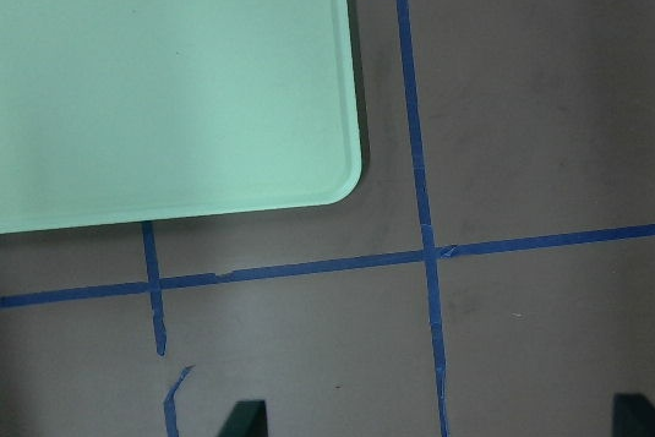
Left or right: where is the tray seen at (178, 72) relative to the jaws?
left
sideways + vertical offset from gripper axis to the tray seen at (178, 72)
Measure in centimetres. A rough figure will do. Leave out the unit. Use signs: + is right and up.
(-20, 14)
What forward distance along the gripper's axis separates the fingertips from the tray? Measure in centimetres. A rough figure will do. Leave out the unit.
35
